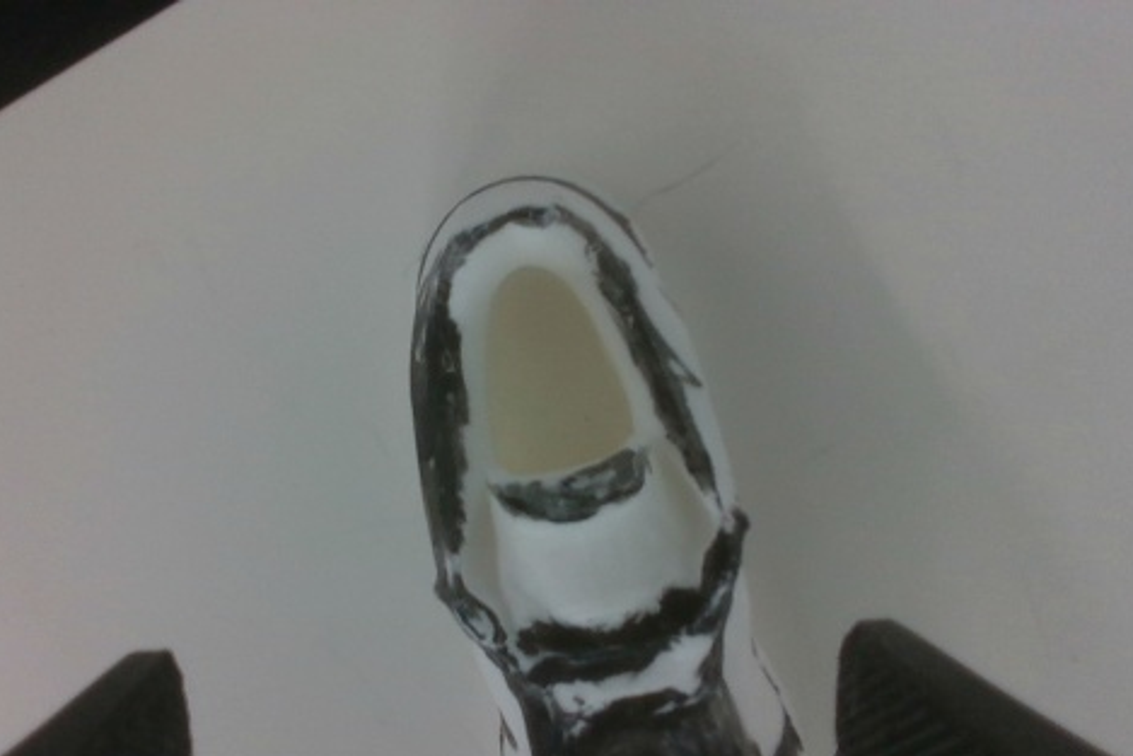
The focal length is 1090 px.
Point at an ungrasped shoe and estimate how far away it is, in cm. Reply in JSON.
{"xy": [590, 506], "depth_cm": 14.7}
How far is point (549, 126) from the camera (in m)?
0.209
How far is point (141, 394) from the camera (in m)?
0.219
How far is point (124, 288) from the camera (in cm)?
21.8
